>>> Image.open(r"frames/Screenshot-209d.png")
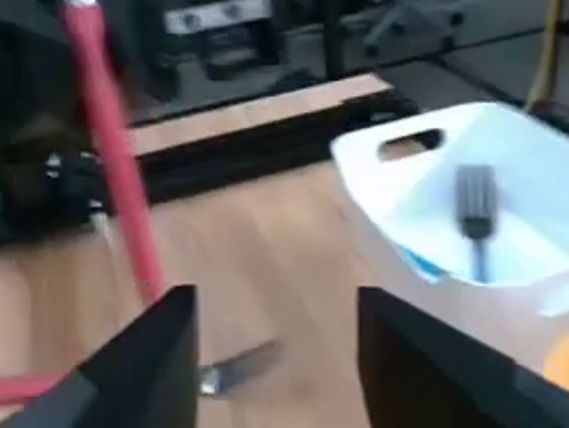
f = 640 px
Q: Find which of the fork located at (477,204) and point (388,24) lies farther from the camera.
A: point (388,24)
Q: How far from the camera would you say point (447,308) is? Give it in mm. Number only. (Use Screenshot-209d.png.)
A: 342
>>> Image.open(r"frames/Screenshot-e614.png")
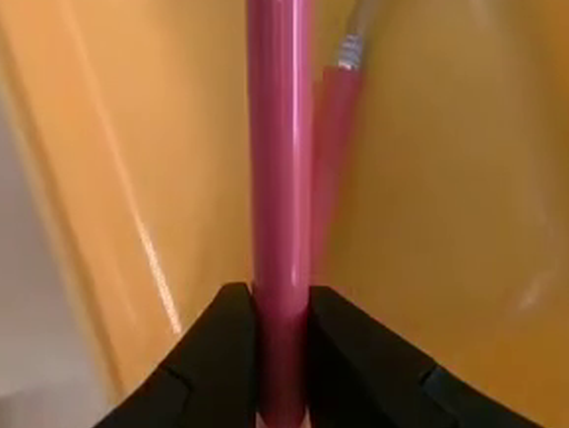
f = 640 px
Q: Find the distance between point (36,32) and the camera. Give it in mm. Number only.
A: 157
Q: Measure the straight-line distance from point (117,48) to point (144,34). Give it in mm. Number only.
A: 8
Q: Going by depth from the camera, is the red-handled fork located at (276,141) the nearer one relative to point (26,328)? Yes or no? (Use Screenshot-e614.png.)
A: Yes
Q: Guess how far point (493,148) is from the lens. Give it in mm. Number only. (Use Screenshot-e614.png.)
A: 181
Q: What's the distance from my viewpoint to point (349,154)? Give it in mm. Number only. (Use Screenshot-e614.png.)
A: 175
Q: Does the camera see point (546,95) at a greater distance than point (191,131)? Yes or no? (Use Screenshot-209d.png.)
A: Yes
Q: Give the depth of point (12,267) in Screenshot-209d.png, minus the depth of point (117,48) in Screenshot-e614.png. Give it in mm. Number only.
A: 349
